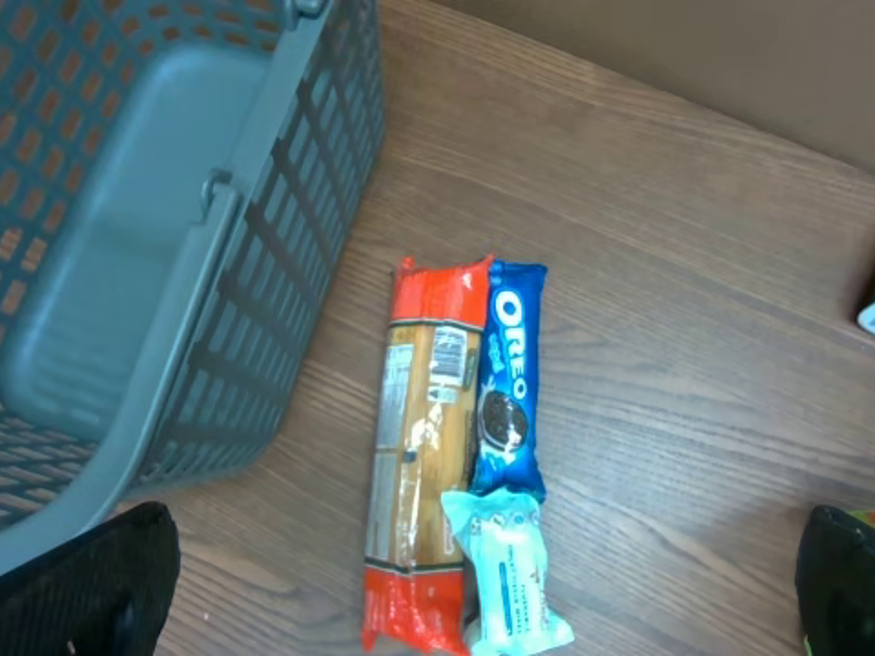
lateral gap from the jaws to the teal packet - Right by 19 millimeters.
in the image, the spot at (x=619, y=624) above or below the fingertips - Below.
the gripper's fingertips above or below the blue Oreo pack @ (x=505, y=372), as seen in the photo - Below.
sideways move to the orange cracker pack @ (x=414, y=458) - Left by 47 millimeters.
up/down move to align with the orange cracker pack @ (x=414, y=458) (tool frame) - Down by 201 millimeters.
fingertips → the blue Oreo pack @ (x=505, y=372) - 368 millimeters.
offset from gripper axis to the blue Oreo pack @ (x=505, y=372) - Right by 20 millimeters, down by 162 millimeters.
